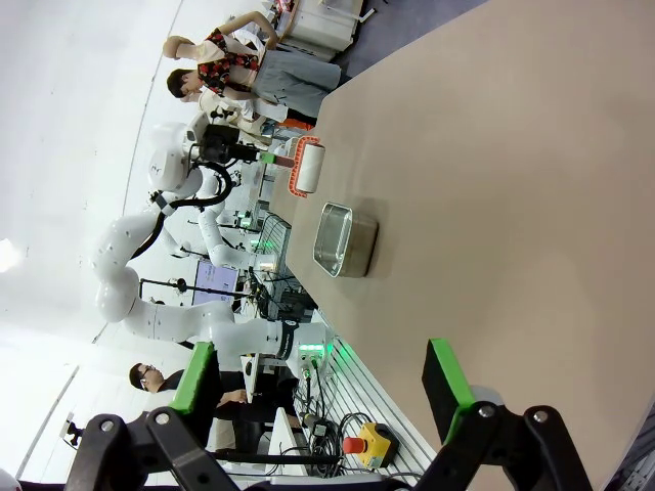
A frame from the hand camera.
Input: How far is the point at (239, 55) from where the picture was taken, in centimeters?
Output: That's 197.7 cm.
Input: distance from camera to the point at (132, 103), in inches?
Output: Looks like 152.9 in.
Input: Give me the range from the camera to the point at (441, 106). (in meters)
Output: Around 0.513 m.
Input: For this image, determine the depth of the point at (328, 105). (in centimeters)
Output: Roughly 113.6 cm.
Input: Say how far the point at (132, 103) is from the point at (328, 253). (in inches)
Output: 170.5 in
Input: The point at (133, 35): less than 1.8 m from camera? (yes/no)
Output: no
